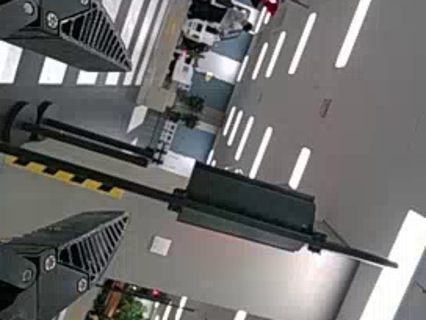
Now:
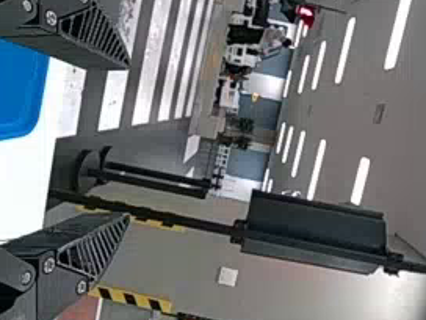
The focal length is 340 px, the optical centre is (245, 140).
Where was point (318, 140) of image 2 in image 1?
[265, 127]
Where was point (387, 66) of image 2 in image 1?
[339, 64]
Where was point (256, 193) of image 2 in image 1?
[199, 165]
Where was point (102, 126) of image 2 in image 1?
[44, 79]
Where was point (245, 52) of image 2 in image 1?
[204, 29]
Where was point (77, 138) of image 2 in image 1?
[14, 88]
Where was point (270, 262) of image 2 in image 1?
[204, 235]
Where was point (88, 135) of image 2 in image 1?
[27, 86]
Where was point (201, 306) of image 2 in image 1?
[130, 273]
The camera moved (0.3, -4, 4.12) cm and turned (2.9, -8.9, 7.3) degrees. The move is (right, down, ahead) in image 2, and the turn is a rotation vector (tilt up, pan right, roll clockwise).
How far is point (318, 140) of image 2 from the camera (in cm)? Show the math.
Match in image 1: (265, 127)
Lens distortion: small
Corrected for the turn = (265, 127) rotated by (-2.9, 8.9, -7.3) degrees = (318, 138)
Parallax in y = 138 − 140 = -2 px, too small to triangulate
Estimated depth ≈ 686.5 cm
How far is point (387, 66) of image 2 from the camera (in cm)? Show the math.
Match in image 1: (339, 64)
Lens distortion: small
Corrected for the turn = (339, 64) rotated by (-2.9, 8.9, -7.3) degrees = (387, 63)
Parallax in y = 63 − 66 = -3 px, too small to triangulate
Estimated depth ≈ 416.9 cm
